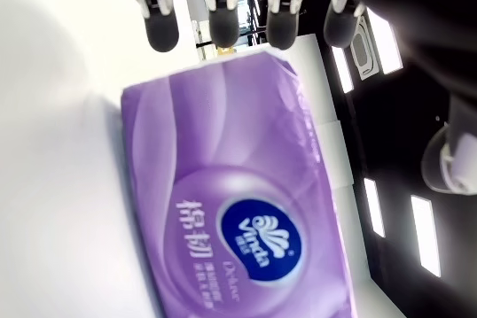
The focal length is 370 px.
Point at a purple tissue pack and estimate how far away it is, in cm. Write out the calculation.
Position in the image: (241, 236)
Endpoints: (145, 246), (332, 203)
Apparent span = sqrt((332 - 145)^2 + (246 - 203)^2) = 192 px
Actual span: about 6.4 cm
Depth = focal length * actual span / apparent span = 370 * 6.4 / 192 = 12.3 cm
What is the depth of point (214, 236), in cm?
11.4
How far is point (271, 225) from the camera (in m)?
0.12
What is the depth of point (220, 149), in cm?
11.8
